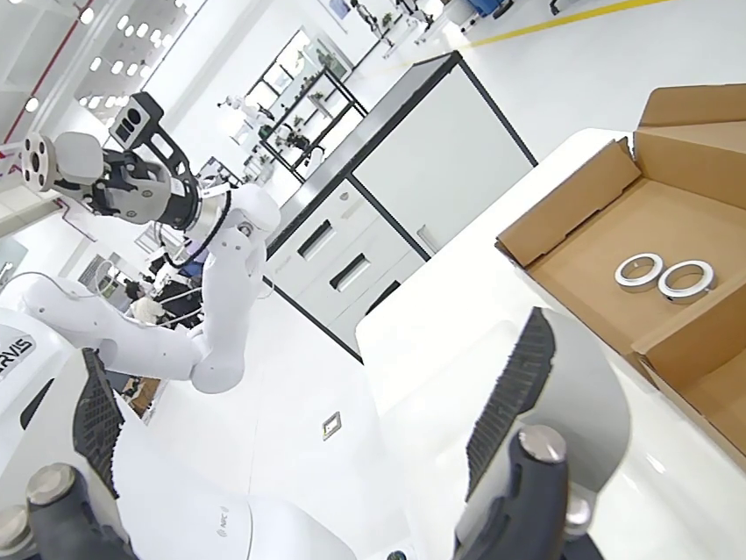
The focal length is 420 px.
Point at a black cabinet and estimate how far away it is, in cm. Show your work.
Pixel: (412, 131)
Endpoints: (292, 305), (491, 97)
Size in the image = sqrt((491 - 292)**2 + (305 - 97)**2) = 288 px
Actual size ~ 71.9 cm
Distance = focal length * actual size / size in the image = 420 * 71.9 / 288 = 104.9 cm
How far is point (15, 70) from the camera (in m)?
4.772
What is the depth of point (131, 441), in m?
0.446
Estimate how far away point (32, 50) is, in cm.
476.7
